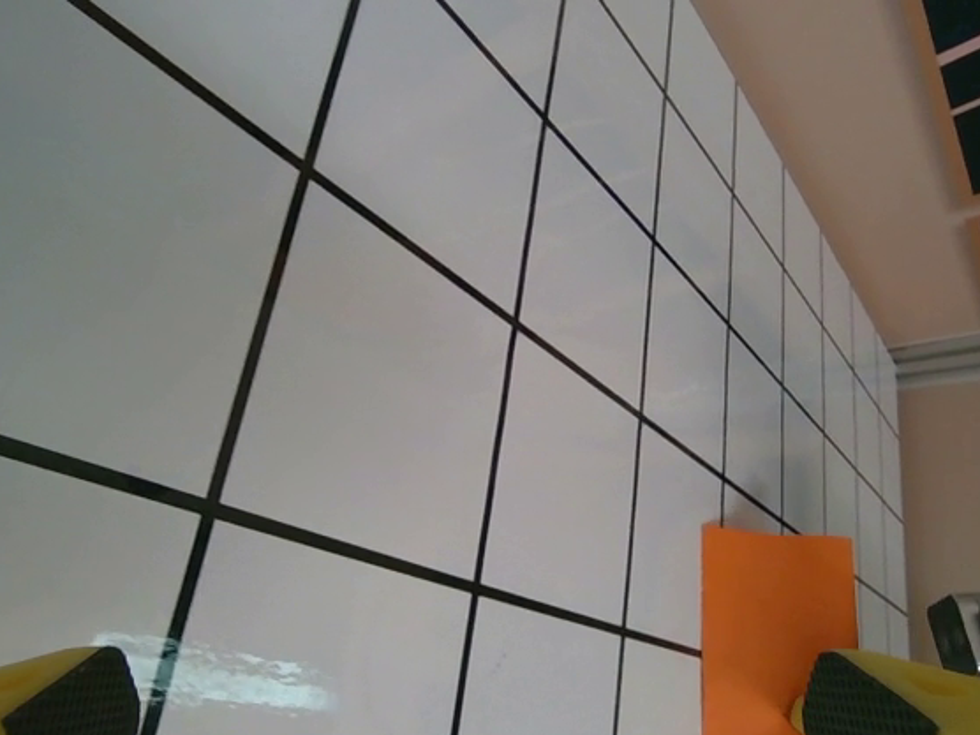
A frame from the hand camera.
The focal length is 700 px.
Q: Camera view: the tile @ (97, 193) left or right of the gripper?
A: I'd say left.
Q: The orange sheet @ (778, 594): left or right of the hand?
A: Pretty sure it's right.
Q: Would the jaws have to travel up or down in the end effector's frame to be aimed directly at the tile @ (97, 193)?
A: Shift up.
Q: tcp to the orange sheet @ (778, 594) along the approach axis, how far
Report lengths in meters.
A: Still 0.221 m.
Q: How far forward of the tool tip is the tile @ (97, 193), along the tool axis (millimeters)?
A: Approx. 93 mm.
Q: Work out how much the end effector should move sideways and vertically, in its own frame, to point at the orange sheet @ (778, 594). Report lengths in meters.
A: Shift 0.165 m right and 0.170 m down.
